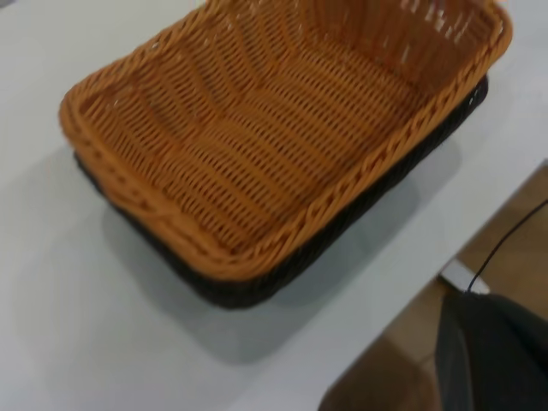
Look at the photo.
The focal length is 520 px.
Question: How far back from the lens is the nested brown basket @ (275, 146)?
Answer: 0.522 metres.

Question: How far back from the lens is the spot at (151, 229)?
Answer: 0.373 metres.

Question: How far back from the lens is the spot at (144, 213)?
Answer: 0.372 metres.

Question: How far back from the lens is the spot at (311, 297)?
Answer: 0.459 metres.

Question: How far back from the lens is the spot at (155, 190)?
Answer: 0.491 metres.

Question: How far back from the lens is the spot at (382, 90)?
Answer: 0.556 metres.

